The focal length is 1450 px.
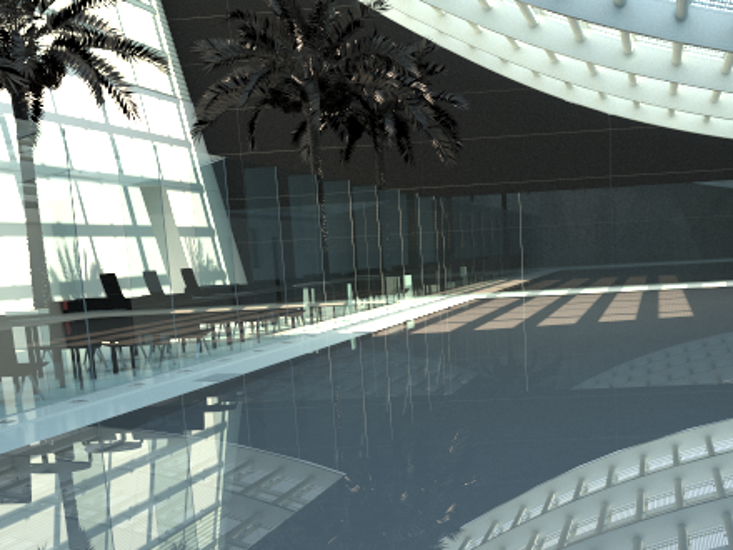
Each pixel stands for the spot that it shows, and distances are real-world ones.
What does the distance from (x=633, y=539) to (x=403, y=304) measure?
28669 mm

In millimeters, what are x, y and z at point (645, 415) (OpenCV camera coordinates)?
(2131, 1034, 11142)

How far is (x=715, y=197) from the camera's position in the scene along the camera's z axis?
40.6 metres

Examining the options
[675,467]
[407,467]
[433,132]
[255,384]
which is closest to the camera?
[675,467]

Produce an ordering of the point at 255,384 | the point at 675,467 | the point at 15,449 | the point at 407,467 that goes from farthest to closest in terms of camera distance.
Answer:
1. the point at 255,384
2. the point at 15,449
3. the point at 407,467
4. the point at 675,467

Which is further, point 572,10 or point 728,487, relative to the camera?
point 572,10

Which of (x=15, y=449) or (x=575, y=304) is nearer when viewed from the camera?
(x=15, y=449)

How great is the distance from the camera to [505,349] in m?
19.5

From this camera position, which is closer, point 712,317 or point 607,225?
point 712,317

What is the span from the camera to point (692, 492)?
299 inches

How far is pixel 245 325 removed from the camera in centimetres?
2171

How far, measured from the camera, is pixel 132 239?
57.2 feet

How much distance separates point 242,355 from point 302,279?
16.2 ft

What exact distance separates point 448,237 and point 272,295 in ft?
62.7

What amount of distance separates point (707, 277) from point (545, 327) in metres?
17.8

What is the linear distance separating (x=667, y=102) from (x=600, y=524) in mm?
29811

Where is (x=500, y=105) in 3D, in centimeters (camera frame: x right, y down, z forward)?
(378, -457, 4300)

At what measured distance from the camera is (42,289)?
1479cm

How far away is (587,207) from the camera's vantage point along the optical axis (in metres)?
41.3

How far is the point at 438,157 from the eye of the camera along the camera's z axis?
130 feet

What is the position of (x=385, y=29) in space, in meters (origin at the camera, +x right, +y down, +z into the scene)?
(0.60, -6.58, 43.56)

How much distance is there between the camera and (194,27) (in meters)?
44.6

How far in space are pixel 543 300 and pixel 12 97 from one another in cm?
1452
